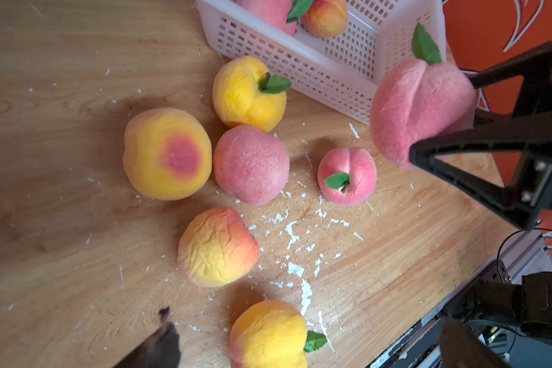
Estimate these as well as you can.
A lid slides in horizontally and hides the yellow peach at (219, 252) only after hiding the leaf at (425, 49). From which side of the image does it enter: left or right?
right
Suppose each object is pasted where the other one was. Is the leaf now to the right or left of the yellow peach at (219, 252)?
left
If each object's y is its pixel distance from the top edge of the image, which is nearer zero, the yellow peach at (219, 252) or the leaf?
the leaf
